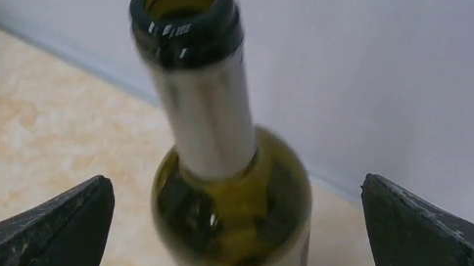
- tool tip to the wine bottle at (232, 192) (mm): 10
